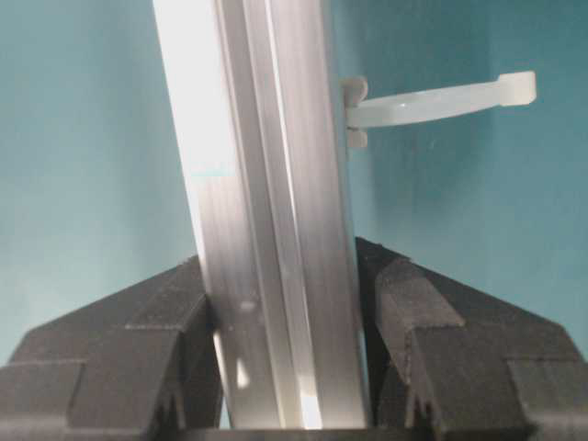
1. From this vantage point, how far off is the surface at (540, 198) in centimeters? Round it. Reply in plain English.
The camera's distance to the surface at (540, 198) comes out to 29 centimeters.
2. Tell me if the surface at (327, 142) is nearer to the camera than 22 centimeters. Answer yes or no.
yes
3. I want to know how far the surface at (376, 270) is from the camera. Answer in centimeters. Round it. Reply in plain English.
The surface at (376, 270) has a depth from the camera of 11 centimeters.
